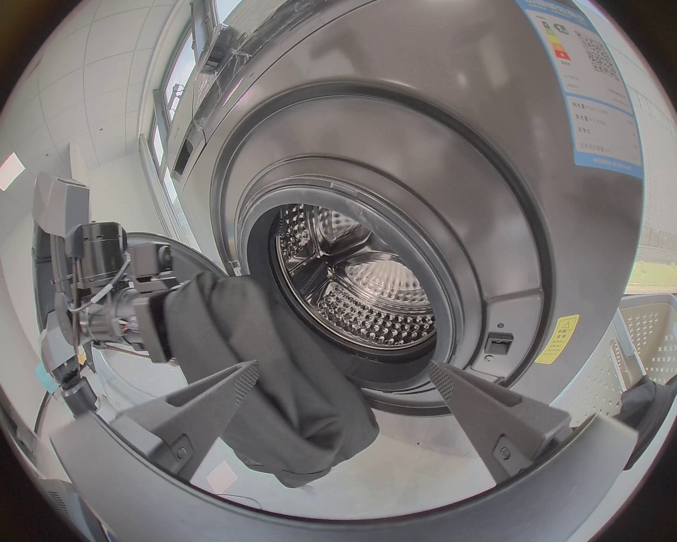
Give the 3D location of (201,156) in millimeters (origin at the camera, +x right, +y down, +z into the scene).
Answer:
(-186, -154, 185)

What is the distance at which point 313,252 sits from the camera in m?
0.583

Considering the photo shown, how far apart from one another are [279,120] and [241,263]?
223mm

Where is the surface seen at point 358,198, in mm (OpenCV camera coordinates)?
(14, -50, 122)

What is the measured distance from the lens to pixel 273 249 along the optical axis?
31.7 centimetres

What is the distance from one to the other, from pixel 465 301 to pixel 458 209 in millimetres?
69

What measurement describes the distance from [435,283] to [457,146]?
0.089 m

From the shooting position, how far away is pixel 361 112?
0.289 ft

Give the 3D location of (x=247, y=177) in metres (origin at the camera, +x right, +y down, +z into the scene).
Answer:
(-0.100, -0.102, 0.175)

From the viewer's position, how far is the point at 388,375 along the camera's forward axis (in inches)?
9.86

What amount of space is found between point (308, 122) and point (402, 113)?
2.69 inches

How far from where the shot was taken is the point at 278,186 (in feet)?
0.506

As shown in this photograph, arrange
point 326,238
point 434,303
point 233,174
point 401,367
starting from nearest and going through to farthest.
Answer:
point 434,303, point 233,174, point 401,367, point 326,238

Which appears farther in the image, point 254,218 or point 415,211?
point 254,218

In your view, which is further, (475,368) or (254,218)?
(254,218)

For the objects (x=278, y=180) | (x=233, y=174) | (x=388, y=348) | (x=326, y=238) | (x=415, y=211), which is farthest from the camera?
(x=326, y=238)

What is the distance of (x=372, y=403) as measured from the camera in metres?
0.285

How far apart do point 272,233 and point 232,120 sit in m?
0.174

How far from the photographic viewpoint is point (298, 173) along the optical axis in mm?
141

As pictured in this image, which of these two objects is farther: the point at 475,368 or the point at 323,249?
the point at 323,249

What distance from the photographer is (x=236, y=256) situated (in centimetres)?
28.8

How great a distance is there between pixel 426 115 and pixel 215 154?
0.724 feet

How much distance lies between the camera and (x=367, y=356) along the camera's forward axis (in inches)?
12.76
